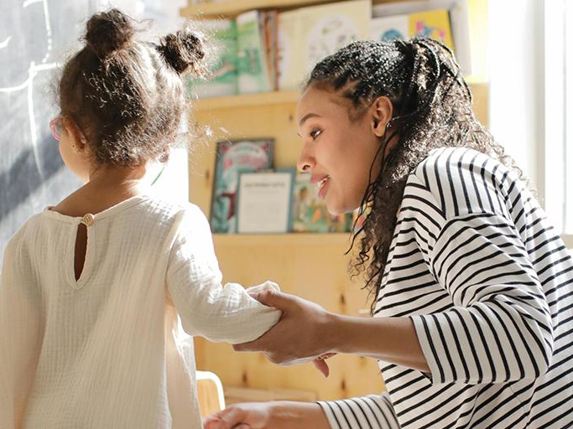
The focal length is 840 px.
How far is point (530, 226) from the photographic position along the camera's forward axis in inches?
42.4

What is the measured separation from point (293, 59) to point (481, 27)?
59cm

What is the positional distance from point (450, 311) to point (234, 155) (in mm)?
1862

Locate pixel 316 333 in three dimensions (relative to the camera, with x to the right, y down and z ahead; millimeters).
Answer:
(35, 136, 960)

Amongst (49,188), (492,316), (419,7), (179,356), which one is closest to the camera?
(492,316)

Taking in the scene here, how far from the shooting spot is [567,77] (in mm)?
2634

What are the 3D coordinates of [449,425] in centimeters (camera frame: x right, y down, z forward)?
(22, 29, 114)

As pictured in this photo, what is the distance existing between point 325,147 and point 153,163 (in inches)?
10.7

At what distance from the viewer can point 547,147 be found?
2602mm

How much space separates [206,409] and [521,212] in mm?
921

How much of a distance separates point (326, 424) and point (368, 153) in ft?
1.54

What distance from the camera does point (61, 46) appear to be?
2.01 m

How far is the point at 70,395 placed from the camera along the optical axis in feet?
3.56

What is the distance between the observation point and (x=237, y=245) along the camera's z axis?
9.00ft

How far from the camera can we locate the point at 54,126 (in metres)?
1.20

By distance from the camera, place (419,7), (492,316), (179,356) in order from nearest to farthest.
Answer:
(492,316) < (179,356) < (419,7)

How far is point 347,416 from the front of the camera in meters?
1.43

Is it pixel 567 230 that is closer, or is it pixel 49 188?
pixel 49 188

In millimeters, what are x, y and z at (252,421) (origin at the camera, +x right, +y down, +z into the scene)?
(-55, 340, 1380)

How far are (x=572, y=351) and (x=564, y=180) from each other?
5.45ft

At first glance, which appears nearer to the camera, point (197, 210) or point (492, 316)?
point (492, 316)

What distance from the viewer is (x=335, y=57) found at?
1.35 metres

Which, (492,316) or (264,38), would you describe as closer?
(492,316)
